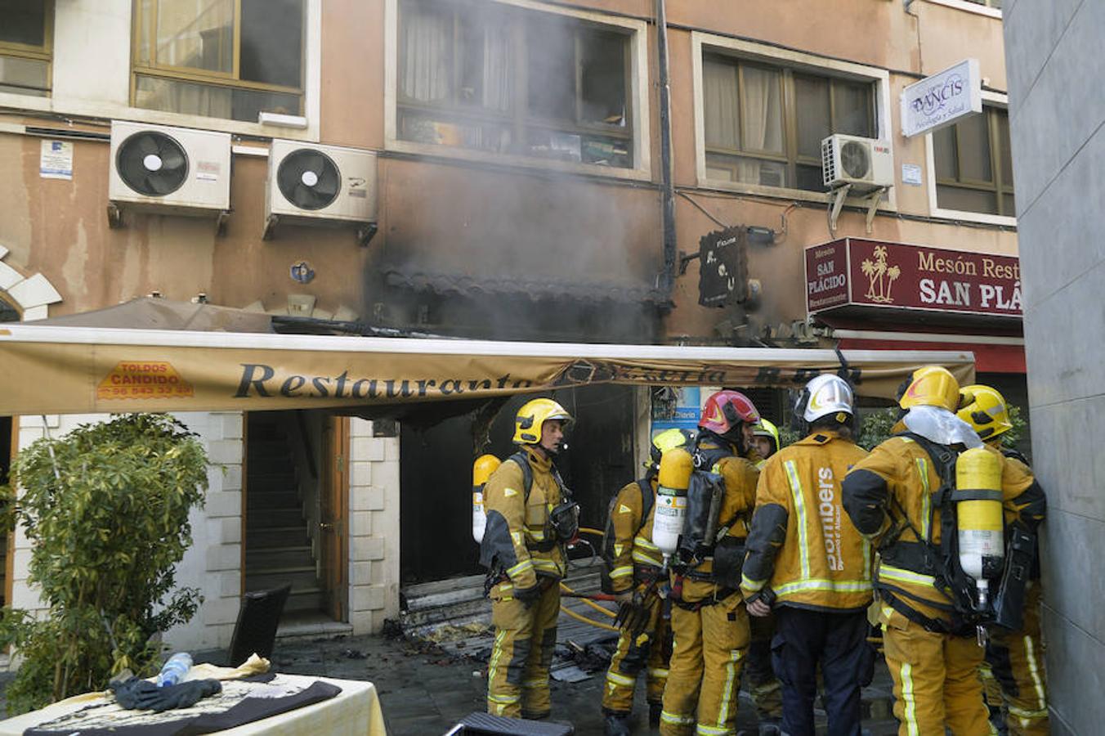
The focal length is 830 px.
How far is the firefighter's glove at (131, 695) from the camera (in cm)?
300.6
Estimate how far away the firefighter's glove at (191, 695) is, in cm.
297.7
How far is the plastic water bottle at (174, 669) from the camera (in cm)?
317.8
